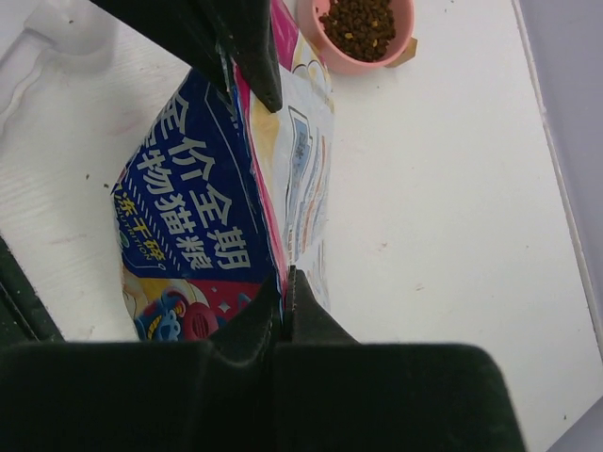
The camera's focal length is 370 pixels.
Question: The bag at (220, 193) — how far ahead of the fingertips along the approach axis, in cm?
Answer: 3.7

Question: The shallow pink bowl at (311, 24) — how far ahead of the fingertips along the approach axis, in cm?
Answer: 32.4

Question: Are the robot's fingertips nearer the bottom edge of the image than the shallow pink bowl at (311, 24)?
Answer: yes

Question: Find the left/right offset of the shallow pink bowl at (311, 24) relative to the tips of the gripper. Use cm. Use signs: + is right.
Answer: +1.6

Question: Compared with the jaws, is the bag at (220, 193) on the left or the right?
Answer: left

